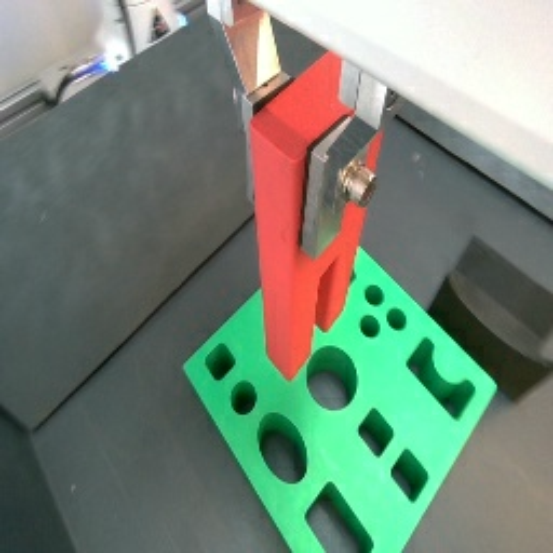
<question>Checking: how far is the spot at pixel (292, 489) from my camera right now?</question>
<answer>12.0 inches</answer>
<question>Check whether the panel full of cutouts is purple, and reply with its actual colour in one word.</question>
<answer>Green</answer>
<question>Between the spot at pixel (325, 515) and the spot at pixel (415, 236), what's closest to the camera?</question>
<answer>the spot at pixel (325, 515)</answer>
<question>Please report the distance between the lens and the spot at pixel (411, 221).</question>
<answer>19.5 inches</answer>
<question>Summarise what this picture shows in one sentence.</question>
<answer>A gripper holds a red piece with a slot in its lower end above a green board with variously shaped holes, inside a dark grey enclosure.</answer>
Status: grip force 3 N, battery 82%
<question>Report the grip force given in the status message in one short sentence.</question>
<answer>The grip force is 3 N.</answer>
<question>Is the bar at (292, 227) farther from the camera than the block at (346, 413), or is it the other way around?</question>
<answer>the block</answer>
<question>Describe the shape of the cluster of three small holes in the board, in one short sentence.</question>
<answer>The three small holes are round.</answer>
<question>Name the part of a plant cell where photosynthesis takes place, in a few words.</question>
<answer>The chloroplast</answer>
